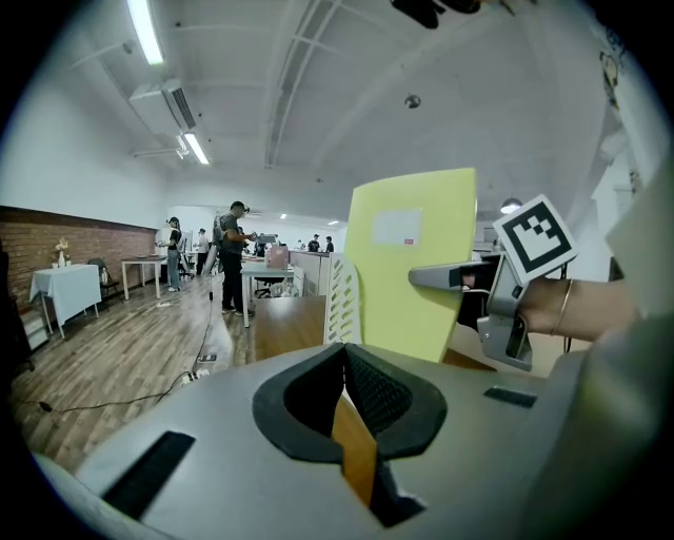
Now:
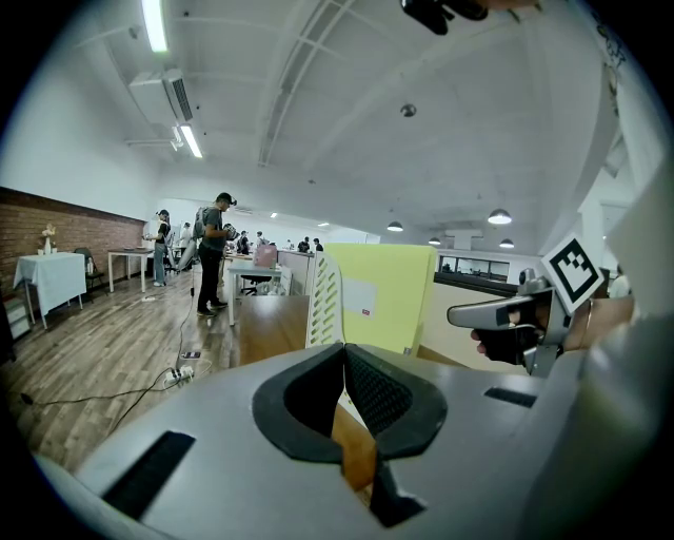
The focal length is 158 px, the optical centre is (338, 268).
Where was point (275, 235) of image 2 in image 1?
[286, 236]
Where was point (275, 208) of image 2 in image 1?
[284, 209]
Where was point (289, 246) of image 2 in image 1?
[300, 246]
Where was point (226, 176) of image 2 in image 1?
[234, 181]
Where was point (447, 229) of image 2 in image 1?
hidden
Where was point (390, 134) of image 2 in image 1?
[395, 127]
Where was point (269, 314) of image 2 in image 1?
[282, 316]
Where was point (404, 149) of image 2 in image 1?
[411, 141]
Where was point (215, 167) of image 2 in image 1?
[222, 172]
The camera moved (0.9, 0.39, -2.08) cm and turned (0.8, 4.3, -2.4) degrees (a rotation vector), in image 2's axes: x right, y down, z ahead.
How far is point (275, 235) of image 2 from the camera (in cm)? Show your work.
In image 1: (286, 236)
Lens distortion: small
Without the rotation = (286, 236) rotated by (-0.8, -4.3, 2.4) degrees = (274, 235)
Disparity in x = 274 - 275 = -1 px, too small to triangulate
Depth by eye ≈ 482.3 cm
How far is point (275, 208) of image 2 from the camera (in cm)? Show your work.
In image 1: (284, 209)
Lens distortion: small
Without the rotation = (284, 209) rotated by (-0.8, -4.3, 2.4) degrees = (273, 207)
Disparity in x = 273 - 275 = -2 px, too small to triangulate
Depth by eye ≈ 441.7 cm
